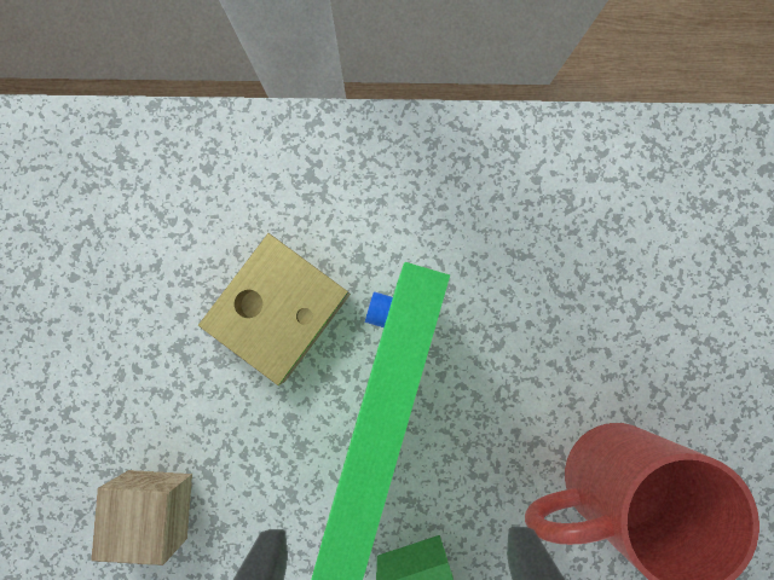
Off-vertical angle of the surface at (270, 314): 90 degrees
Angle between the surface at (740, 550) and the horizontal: 89 degrees
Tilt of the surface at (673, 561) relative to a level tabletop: 90 degrees
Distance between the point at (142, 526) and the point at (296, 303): 14.8 centimetres
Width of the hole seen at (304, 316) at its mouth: 1.0 centimetres
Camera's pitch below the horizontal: 87 degrees
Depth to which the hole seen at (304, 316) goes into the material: 0.5 centimetres
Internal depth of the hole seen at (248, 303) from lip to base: 1.7 centimetres
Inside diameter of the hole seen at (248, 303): 1.7 centimetres
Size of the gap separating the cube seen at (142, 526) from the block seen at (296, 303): 7.9 centimetres
